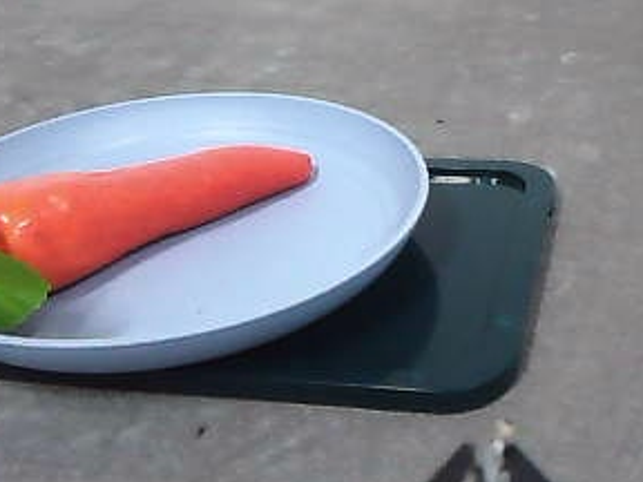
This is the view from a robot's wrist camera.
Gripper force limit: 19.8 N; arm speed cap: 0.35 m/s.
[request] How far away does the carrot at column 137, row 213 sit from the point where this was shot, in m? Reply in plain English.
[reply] Roughly 0.393 meters.
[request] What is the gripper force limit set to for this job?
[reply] 19.8 N
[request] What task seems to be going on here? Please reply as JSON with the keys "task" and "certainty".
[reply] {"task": "possibly placing a carrot on a plate, or picking it up from there", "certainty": "low"}
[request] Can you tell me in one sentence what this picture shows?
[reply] An orange-red carrot with a bit of green at its end lies on a light blue plate, which rests on a dark tray on a grey surface, with the tips of a gripper at the bottom edge.
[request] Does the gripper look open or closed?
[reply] Partly open, as far as visible
